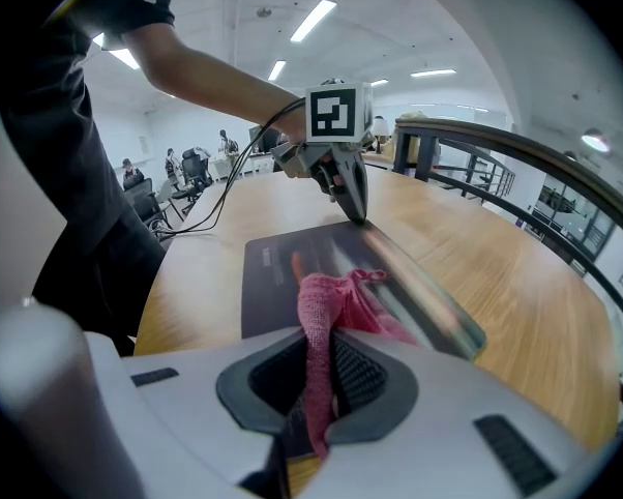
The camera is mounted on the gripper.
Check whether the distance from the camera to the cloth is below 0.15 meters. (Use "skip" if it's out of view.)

Yes

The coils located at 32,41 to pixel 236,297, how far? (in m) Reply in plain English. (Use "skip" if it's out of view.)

skip

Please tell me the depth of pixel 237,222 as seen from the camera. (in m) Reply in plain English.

The estimated depth of pixel 237,222 from the camera is 0.288 meters.

